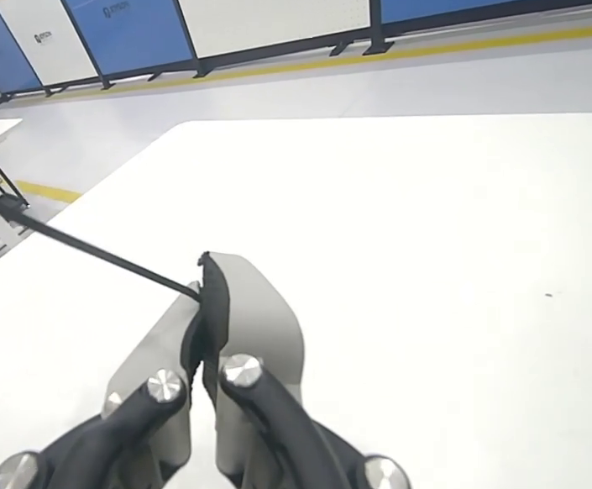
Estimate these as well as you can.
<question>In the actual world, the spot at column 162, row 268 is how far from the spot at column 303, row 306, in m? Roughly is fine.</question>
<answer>0.16 m</answer>
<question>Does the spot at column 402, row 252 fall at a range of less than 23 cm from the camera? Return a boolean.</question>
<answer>false</answer>
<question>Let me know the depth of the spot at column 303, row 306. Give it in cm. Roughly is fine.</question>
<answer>30 cm</answer>
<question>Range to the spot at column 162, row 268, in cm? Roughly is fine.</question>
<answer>37 cm</answer>
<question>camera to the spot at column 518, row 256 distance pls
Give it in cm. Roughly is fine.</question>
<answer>30 cm</answer>
